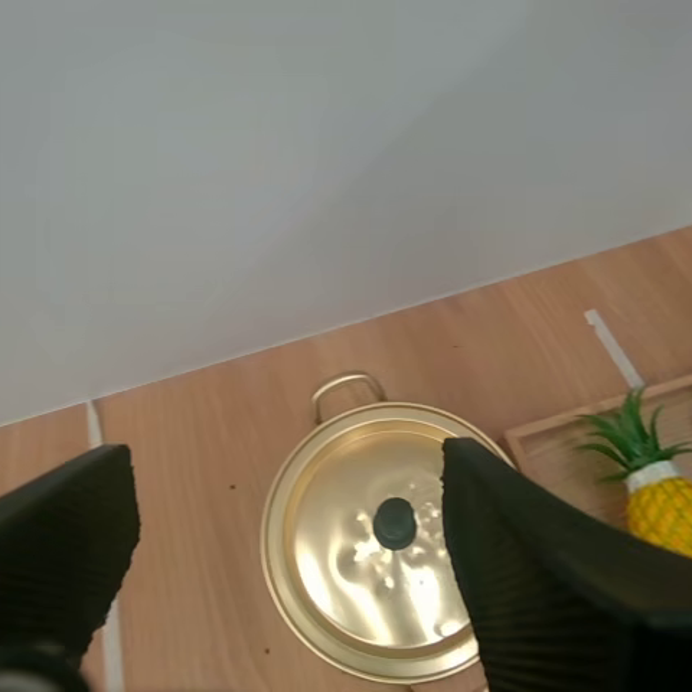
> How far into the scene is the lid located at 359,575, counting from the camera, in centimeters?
33.9 cm
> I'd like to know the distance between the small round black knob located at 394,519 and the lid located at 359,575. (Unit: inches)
1.7 in
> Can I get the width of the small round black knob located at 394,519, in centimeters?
2.5 cm
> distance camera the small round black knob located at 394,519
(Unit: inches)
12.9 in
